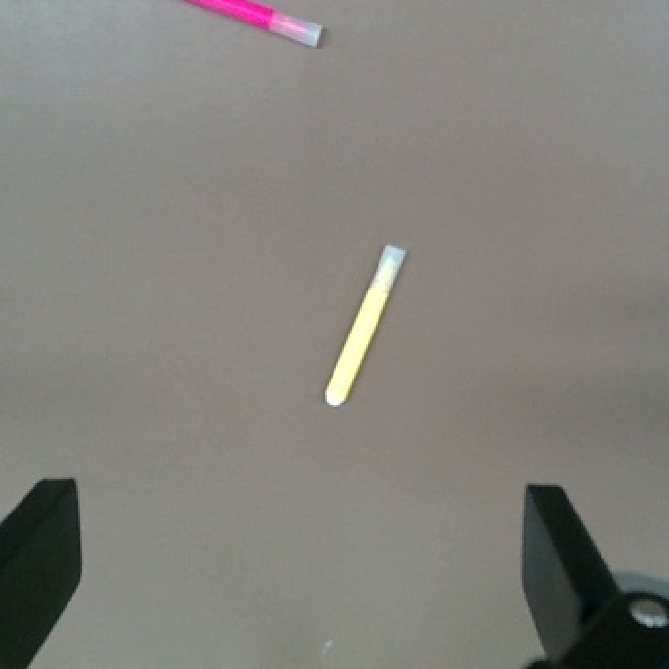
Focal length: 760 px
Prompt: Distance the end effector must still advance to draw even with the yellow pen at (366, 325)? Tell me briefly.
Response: 40.9cm along the approach axis.

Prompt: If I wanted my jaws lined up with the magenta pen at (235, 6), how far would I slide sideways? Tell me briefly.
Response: About 7.4cm to the left, I think.

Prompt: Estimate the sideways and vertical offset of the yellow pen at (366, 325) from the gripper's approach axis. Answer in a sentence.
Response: It's 2.1cm to the right and 6.2cm down.

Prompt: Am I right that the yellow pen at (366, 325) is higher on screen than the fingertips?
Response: Yes.

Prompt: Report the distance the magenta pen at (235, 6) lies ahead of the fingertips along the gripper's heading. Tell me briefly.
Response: 40.5cm from the fingertips.

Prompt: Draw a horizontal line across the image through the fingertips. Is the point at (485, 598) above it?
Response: No.

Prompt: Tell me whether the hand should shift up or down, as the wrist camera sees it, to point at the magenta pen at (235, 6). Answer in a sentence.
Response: Go up.

